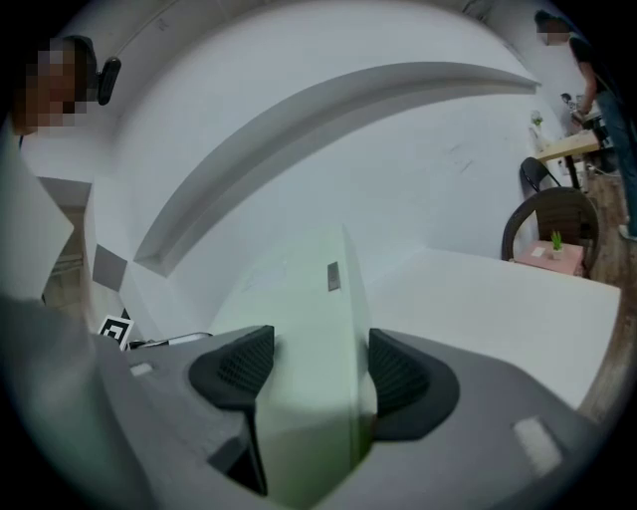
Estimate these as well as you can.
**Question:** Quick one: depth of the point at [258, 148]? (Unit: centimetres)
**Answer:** about 56 cm

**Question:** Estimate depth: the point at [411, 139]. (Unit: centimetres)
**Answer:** about 51 cm

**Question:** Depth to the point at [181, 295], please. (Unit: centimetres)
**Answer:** about 67 cm

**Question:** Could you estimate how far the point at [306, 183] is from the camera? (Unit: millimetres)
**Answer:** about 565 mm

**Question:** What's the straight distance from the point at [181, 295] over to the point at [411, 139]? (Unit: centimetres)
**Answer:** about 142 cm

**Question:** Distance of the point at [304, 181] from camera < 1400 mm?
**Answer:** yes

